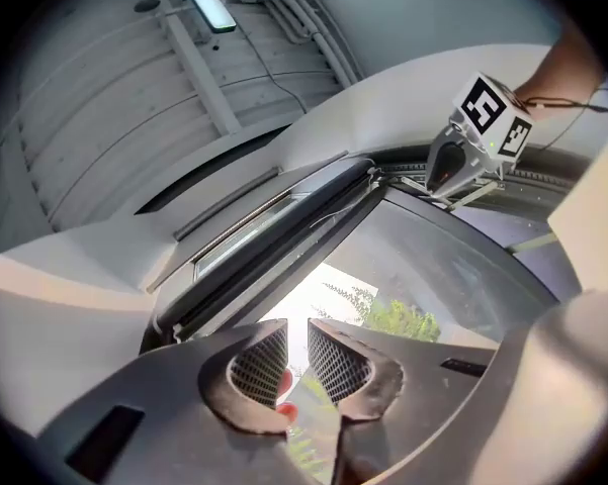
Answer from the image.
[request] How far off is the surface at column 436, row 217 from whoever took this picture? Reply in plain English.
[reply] The camera sees the surface at column 436, row 217 at a depth of 35.5 cm.
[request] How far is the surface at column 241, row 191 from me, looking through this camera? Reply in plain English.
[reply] The distance between the lens and the surface at column 241, row 191 is 80.6 cm.
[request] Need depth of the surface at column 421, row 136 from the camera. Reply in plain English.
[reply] The camera is separated from the surface at column 421, row 136 by 30.4 cm.
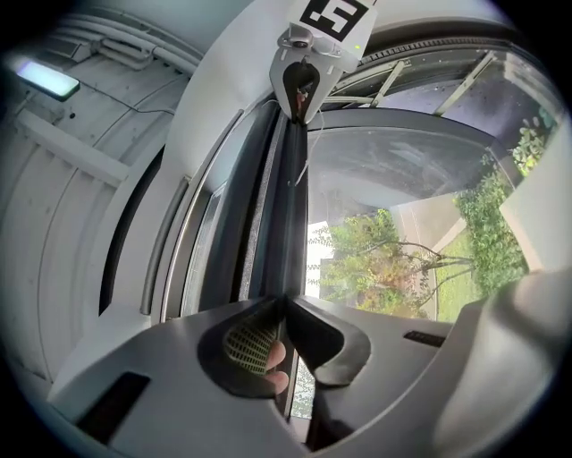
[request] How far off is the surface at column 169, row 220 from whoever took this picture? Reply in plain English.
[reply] The camera sees the surface at column 169, row 220 at a depth of 54.4 cm.
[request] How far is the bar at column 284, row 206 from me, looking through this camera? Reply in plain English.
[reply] The distance between the lens and the bar at column 284, row 206 is 13.1 cm.
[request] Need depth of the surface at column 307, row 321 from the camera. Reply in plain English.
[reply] The camera is separated from the surface at column 307, row 321 by 7.7 cm.
